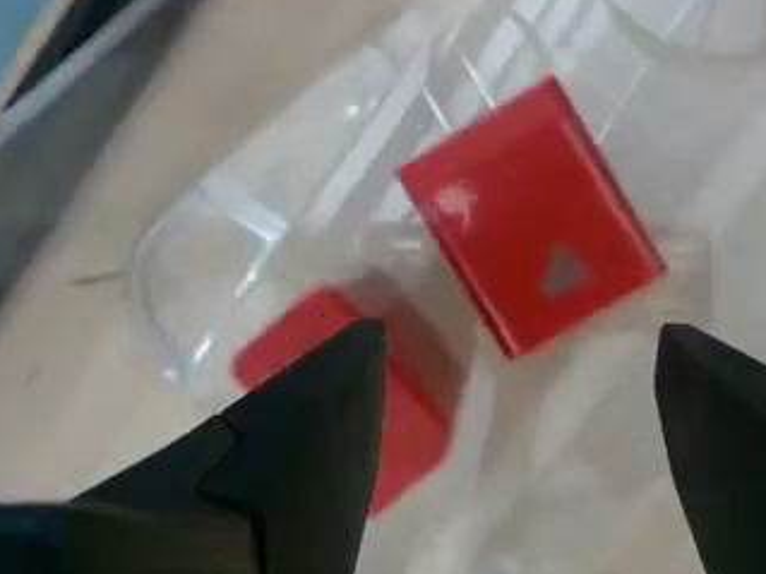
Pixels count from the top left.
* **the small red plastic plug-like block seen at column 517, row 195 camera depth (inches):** 7
